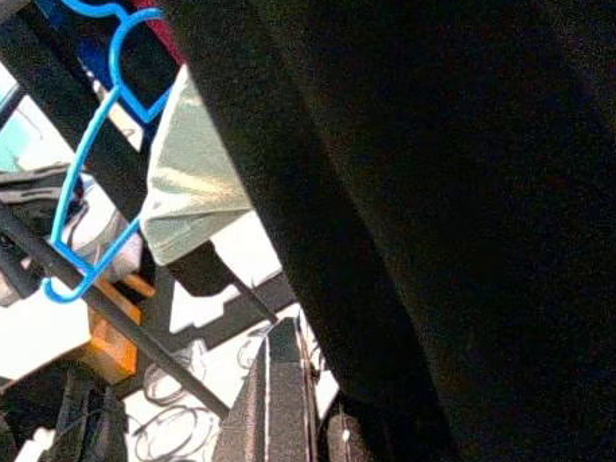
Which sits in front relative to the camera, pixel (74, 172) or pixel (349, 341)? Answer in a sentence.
Between pixel (74, 172) and pixel (349, 341), the one that comes first in depth is pixel (349, 341).
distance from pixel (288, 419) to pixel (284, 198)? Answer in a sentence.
Pixel (284, 198) lies at a distance from pixel (288, 419) of about 29mm.
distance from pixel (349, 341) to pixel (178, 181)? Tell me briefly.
Straight-line distance, pixel (349, 341) to pixel (178, 181): 306mm.
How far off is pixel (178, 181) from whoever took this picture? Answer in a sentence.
Relative to the camera, pixel (178, 181) sits at a depth of 365mm.
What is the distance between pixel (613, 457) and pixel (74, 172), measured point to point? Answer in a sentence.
The estimated distance from pixel (74, 172) to pixel (613, 457) is 395mm.
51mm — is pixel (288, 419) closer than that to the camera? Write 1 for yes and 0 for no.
0
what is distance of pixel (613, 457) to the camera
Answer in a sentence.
Measured from the camera, pixel (613, 457) is 70mm away.
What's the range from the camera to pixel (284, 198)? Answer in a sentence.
Along the camera's viewing axis, pixel (284, 198) is 74mm out.
